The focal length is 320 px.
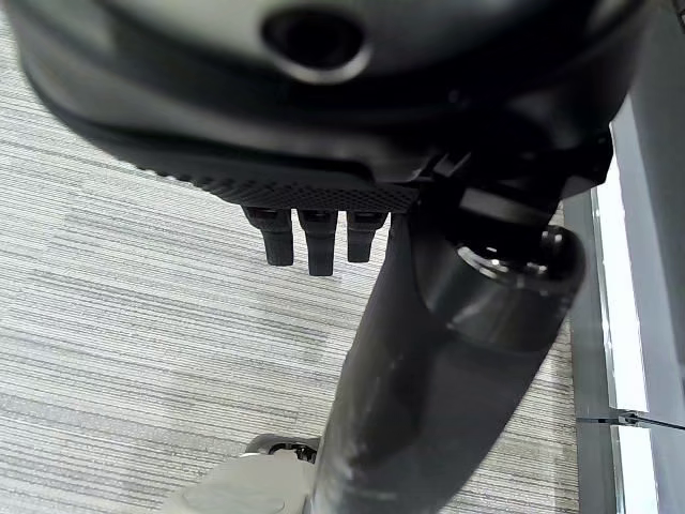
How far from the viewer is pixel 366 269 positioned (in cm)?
57.1

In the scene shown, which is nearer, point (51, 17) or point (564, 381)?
point (51, 17)

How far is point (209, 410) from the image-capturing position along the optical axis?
0.475m

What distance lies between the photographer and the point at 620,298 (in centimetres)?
52.4

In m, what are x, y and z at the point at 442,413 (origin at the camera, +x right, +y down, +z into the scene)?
(0.019, 0.032, 0.073)

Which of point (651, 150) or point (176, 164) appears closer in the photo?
point (176, 164)

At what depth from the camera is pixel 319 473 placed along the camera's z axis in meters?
0.108

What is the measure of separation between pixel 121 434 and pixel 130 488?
0.072 metres

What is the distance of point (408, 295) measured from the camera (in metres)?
0.069

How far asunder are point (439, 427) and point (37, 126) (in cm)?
84.7

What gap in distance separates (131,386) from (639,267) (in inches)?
30.45

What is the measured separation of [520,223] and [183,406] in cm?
54.0

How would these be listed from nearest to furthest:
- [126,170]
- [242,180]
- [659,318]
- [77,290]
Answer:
[242,180] < [659,318] < [77,290] < [126,170]

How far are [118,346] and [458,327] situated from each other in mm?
580

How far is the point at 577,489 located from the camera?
0.498 meters

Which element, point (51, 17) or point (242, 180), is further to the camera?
point (242, 180)

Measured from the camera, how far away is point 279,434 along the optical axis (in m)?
0.473

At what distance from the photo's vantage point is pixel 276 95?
0.050 meters

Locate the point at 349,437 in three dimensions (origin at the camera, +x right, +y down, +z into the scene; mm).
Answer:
(-2, 45, 88)

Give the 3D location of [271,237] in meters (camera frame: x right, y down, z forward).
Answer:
(-0.044, -0.017, 0.166)

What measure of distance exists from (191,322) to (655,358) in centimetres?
66.7

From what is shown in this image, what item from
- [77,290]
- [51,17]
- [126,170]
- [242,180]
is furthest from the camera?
[126,170]

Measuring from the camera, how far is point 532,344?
0.063m
